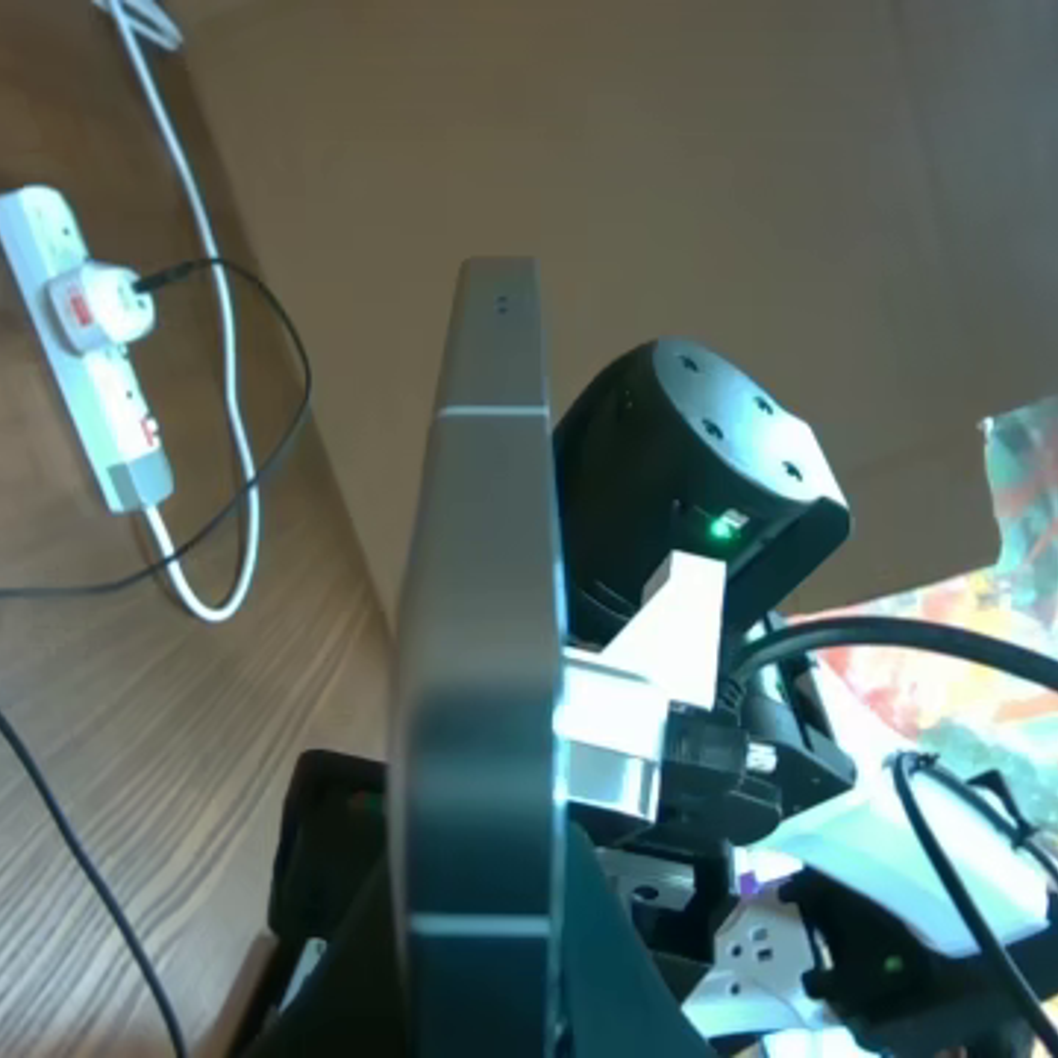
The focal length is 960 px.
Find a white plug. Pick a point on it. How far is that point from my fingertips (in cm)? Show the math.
Where the fingertips would meet: at (486, 868), depth: about 9.5 cm
White plug: at (104, 310), depth: about 55.8 cm
Ahead = object depth - fingertip depth = 55.8 - 9.5 = 46.3 cm
Right of the fingertips: about -22.9 cm
Down from the fingertips: about -16.4 cm
Total distance = sqrt(ahead^2 + right^2 + down^2) = sqrt(46.3^2 + (-22.9)^2 + (-16.4)^2) = 54.2 cm
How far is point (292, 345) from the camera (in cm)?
98.6
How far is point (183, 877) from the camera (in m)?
0.577
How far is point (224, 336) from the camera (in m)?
0.833
